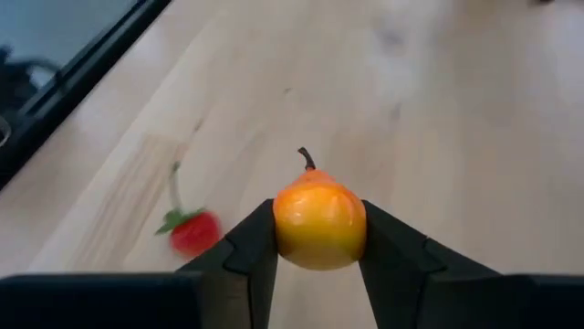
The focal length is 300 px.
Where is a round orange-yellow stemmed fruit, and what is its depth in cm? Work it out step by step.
Position in the image: (319, 210)
Endpoints: (282, 191), (356, 260)
Apparent span = √((356 − 282)² + (260 − 191)²) = 101 px
Physical span ≈ 3.2 cm
Distance = focal length × physical span ÷ apparent span = 300 × 3.2 ÷ 101 = 9.5 cm
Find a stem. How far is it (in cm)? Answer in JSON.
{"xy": [301, 151], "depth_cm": 20.2}
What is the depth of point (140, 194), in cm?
18.4
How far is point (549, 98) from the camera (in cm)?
25.7
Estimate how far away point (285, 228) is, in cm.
9.0
